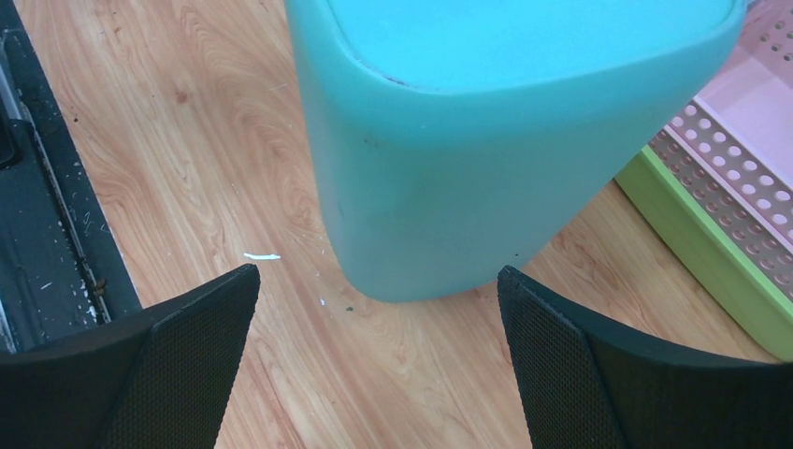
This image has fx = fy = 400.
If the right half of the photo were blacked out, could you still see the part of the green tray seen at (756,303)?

No.

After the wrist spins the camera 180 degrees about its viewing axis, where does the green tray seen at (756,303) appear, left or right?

Left.

